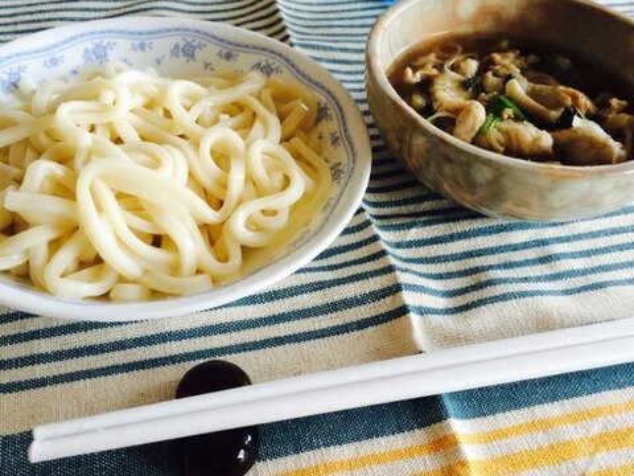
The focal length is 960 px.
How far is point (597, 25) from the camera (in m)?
0.458
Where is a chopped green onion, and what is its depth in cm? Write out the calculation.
Location: (503, 105)
Opposite edges: (489, 99), (526, 119)
Size in the image = sqrt((526 - 489)^2 + (119 - 99)^2) = 42 px
True size ≈ 1.9 cm
Distance from the camera = focal length * true size / size in the image = 960 * 1.9 / 42 = 43.4 cm
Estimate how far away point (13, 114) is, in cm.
43.2
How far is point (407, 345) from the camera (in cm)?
39.1
